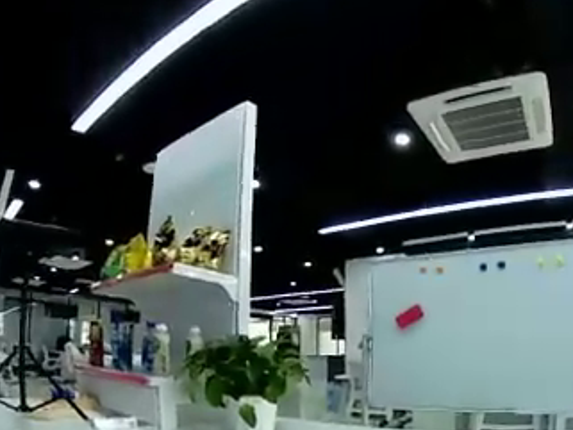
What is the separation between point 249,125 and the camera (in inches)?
64.27

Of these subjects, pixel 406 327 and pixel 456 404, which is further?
pixel 406 327

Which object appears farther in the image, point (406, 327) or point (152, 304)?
point (152, 304)

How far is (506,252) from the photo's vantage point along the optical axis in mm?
1183

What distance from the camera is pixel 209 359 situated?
989 millimetres

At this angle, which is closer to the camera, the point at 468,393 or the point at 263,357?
the point at 263,357

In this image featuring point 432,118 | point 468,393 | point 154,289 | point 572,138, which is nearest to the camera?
point 468,393

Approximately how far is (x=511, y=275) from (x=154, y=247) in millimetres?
1264

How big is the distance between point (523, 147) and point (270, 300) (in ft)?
13.780

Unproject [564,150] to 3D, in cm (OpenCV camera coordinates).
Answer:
(257.7, -77.1, 282.0)

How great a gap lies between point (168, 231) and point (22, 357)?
663 mm

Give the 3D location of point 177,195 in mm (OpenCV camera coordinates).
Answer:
(-525, -109, 1780)

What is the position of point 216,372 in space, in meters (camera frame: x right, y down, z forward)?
(-0.195, 0.424, 0.952)

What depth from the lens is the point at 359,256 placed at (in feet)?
18.428

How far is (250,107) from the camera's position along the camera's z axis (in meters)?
1.656

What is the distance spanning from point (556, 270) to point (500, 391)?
18.49 inches

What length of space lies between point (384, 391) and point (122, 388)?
990 mm

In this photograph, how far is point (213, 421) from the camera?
3.659ft

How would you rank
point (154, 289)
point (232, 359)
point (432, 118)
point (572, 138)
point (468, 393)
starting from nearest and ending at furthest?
point (232, 359), point (468, 393), point (154, 289), point (432, 118), point (572, 138)

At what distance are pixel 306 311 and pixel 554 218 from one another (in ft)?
12.697

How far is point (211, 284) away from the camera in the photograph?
1.299m

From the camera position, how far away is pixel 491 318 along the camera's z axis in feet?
3.751

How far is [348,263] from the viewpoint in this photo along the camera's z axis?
5.489 metres
